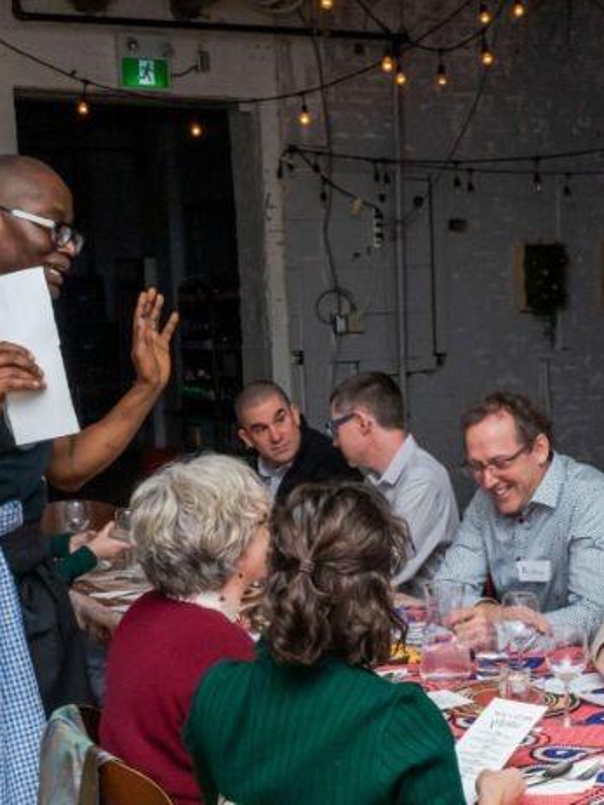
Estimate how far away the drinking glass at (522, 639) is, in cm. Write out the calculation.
Opposite edges: (517, 592), (519, 699)
Physical size ≈ 24.6 cm
Size in the image = sqrt((519 - 517)^2 + (699 - 592)^2) = 107 px
Focal length ≈ 1150 px
Distance = focal length * physical size / size in the image = 1150 * 24.6 / 107 = 264.4 cm
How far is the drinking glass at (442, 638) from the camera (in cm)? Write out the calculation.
Opposite edges: (453, 583), (442, 682)
Physical size ≈ 21.7 cm
Size in the image = sqrt((453 - 442)^2 + (682 - 583)^2) = 100 px
Distance = focal length * physical size / size in the image = 1150 * 21.7 / 100 = 249.6 cm
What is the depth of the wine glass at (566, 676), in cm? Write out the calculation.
Opposite edges: (584, 641), (563, 725)
Physical size ≈ 18.7 cm
Size in the image = sqrt((584 - 563)^2 + (725 - 641)^2) = 87 px
Distance = focal length * physical size / size in the image = 1150 * 18.7 / 87 = 247.2 cm
